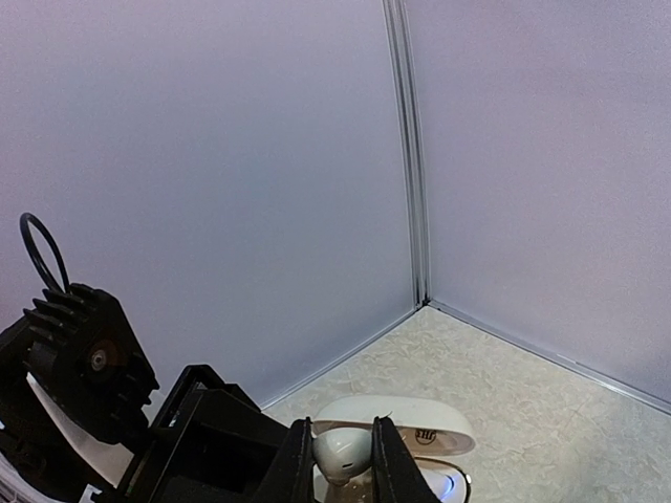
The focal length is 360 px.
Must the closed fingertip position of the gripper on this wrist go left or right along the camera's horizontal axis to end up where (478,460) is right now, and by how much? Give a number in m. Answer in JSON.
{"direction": "right", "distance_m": 0.209}

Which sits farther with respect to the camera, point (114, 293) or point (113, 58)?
point (114, 293)

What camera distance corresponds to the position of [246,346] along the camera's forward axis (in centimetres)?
61.2

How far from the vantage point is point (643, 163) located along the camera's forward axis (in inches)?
14.57

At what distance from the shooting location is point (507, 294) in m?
0.666

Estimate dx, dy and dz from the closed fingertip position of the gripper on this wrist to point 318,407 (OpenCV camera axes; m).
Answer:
(-0.035, 0.228, 0.505)

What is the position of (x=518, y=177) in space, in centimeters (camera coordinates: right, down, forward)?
(31.6, -12.6, 56.1)

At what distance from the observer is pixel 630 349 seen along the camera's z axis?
0.463m

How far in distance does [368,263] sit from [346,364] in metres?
0.213

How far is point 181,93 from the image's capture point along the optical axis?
0.439 m

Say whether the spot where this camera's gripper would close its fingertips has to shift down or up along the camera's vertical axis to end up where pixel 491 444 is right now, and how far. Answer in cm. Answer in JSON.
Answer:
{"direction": "down", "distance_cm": 24.7}

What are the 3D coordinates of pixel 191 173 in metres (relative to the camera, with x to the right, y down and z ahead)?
(-0.211, -0.111, 0.481)

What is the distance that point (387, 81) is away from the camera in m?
0.658

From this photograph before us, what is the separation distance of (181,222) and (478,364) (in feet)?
1.888

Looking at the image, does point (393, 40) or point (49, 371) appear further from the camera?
point (393, 40)

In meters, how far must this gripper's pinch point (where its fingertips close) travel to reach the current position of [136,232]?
0.463

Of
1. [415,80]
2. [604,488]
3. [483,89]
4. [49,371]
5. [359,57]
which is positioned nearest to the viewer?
[49,371]

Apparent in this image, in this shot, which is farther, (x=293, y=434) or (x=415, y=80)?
(x=415, y=80)

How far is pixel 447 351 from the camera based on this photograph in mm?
675

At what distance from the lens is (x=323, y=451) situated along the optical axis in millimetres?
88

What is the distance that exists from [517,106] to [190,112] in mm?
512

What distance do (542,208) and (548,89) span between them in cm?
20.1

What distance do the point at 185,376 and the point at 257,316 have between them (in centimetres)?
45.6

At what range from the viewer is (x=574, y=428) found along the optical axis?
43.8 centimetres

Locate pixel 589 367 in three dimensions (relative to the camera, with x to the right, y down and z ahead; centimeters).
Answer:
(48.5, 22.5, 54.2)

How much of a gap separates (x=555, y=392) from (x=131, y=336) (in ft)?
2.126

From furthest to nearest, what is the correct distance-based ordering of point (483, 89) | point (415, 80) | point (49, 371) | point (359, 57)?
point (415, 80) > point (359, 57) > point (483, 89) > point (49, 371)
